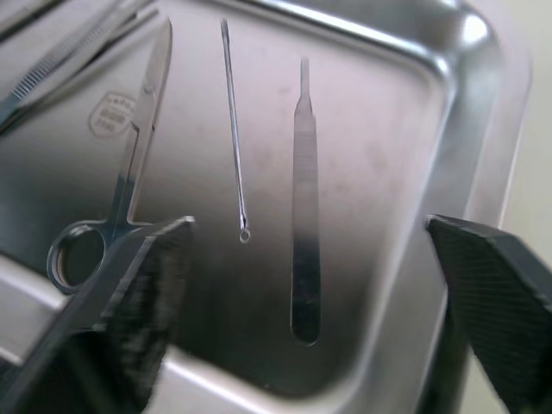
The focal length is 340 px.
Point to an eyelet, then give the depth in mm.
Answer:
[233,129], 146 mm

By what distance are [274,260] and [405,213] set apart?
5.5 centimetres

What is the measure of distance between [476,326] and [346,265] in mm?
50

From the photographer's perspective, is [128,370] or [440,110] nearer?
[128,370]

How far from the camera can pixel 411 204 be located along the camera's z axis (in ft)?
0.43

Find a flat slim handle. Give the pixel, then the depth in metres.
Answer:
(302,208), 0.131 metres

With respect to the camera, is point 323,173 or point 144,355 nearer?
point 144,355

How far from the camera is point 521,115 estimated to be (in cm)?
12.7

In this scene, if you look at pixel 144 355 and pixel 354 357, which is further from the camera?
pixel 354 357

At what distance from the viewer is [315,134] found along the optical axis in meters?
0.15

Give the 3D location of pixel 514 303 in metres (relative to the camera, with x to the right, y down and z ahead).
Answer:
(0.046, 0.019, 0.064)

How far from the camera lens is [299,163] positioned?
0.14 metres

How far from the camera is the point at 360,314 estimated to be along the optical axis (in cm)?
11.4

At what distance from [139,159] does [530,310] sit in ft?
0.45

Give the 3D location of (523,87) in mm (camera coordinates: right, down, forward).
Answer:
(98, -46, 131)

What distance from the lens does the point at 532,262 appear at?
6.6 centimetres

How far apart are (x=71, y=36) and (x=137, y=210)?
10.5 centimetres

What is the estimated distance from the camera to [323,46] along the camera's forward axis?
0.17 m

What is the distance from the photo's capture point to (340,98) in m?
0.15
